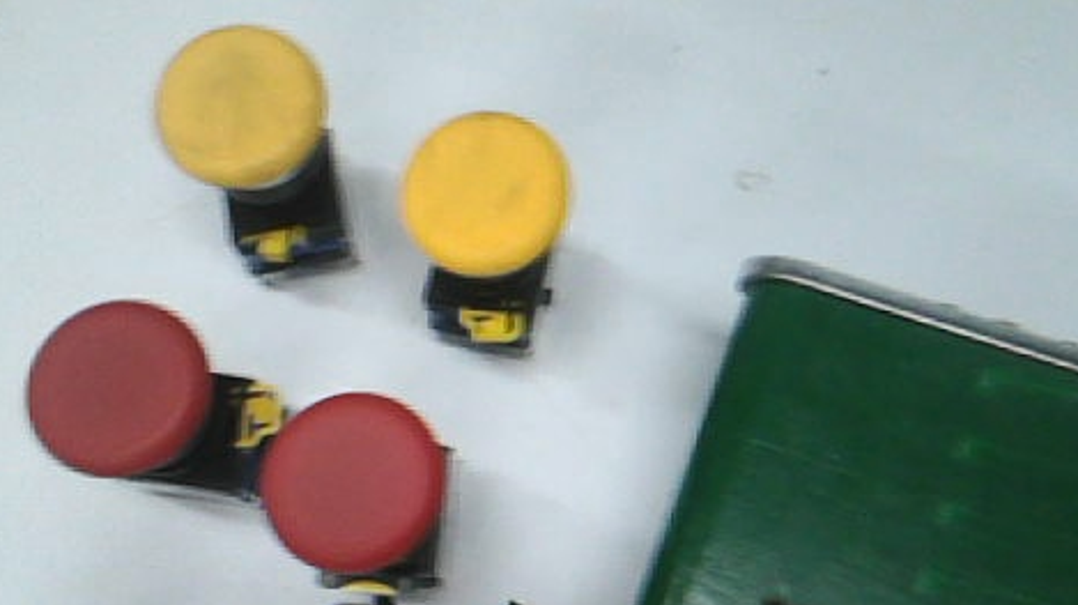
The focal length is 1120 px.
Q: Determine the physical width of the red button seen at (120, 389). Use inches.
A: approximately 1.5 in
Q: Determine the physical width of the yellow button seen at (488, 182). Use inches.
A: approximately 1.4 in
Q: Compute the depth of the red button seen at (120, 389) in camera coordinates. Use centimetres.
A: approximately 23.7 cm
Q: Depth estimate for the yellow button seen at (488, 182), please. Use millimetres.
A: approximately 247 mm
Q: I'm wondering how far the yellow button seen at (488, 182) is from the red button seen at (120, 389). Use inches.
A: approximately 3.5 in
